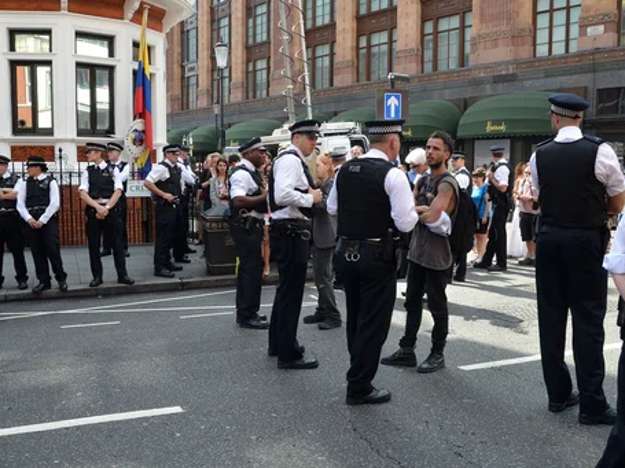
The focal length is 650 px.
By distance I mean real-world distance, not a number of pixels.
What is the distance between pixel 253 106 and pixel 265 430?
37.3 meters

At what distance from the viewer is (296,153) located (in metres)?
5.82

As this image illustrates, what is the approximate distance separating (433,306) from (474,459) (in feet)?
6.11

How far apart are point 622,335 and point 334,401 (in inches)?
92.0

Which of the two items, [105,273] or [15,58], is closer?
[105,273]

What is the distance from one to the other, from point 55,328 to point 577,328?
562cm

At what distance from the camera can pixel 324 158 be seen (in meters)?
8.75

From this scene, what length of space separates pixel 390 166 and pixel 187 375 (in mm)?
2476

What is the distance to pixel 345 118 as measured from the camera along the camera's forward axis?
31.0m

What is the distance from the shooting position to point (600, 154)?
13.7ft

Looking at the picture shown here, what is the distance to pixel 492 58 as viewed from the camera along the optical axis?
86.2ft

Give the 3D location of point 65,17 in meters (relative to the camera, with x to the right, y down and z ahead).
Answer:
(-5.05, -4.44, 13.45)

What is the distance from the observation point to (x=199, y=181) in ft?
51.9

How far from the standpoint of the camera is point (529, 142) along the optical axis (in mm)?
24831

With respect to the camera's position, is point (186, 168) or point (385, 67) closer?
point (186, 168)

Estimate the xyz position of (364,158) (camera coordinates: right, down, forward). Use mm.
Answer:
(381, -551, 4727)

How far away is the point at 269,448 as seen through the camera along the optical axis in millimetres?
4024

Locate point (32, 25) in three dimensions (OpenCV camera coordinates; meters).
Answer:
(-5.69, -4.25, 13.40)

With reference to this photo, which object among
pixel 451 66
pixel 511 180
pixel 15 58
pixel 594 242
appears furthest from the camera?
pixel 451 66

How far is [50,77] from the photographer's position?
45.4ft

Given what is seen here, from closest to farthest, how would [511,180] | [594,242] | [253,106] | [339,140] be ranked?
[594,242], [339,140], [511,180], [253,106]

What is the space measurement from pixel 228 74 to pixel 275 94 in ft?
22.1
